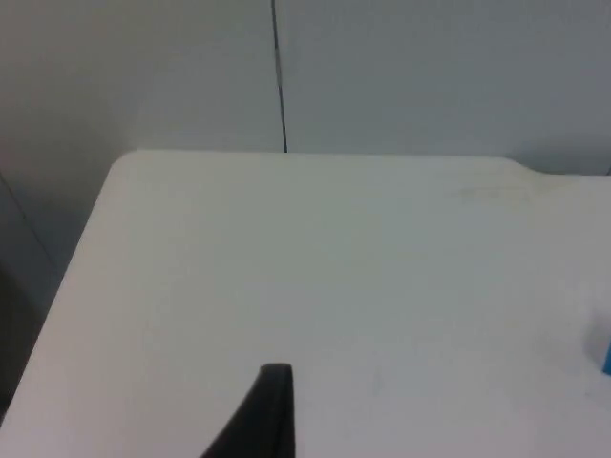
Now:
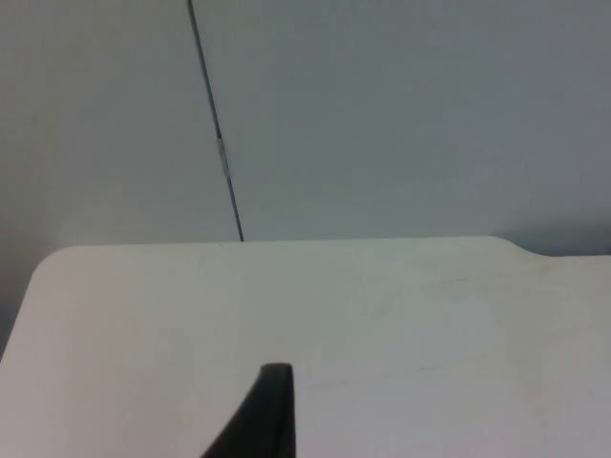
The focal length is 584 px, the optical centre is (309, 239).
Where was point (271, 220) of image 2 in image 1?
[314, 132]
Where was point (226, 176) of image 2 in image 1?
[280, 86]
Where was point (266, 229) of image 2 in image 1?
[309, 141]
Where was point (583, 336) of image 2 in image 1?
[577, 236]
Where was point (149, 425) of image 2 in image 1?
[208, 279]
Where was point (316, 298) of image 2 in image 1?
[348, 198]
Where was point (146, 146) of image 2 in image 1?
[217, 52]
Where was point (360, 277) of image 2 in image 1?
[387, 184]
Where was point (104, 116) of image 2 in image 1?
[187, 22]
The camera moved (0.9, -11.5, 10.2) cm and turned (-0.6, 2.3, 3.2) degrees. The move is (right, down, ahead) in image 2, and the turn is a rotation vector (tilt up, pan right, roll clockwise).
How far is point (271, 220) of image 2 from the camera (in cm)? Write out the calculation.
Match in image 1: (314, 132)
Lens distortion: small
With the camera's turn undone = (314, 132) rotated by (0.6, -2.3, -3.2) degrees = (284, 126)
Disparity in y = 126 - 220 = -94 px
Pixels from centre = 126 - 239 = -113 px
Depth = (focal length * move down - pixels from centre * move ahead) / disparity = (584 * (-11.5) - (-113) * 10.2) / (-94) = (-6716 - (-1152.6)) / (-94) = -5563.4 / (-94) = 59.2 cm
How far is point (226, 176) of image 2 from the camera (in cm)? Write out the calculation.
Match in image 1: (280, 86)
Lens distortion: small
With the camera's turn undone = (280, 86) rotated by (0.6, -2.3, -3.2) degrees = (248, 81)
Disparity in y = 81 - 176 = -95 px
Pixels from centre = 81 - 239 = -158 px
Depth = (focal length * move down - pixels from centre * move ahead) / disparity = (584 * (-11.5) - (-158) * 10.2) / (-95) = (-6716 - (-1611.6)) / (-95) = -5104.4 / (-95) = 53.7 cm
